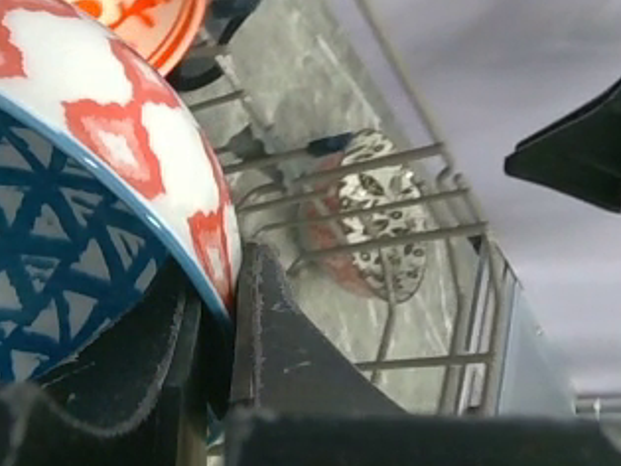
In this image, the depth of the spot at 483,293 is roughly 790 mm.
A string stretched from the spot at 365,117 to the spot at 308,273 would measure 172 mm.
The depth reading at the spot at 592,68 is 650 mm.
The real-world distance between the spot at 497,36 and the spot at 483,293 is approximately 266 mm.
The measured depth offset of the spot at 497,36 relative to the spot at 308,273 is 111 mm.
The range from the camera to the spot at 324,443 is 34 mm.
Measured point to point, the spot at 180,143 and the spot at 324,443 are 92 mm apart.
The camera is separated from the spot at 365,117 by 645 mm.
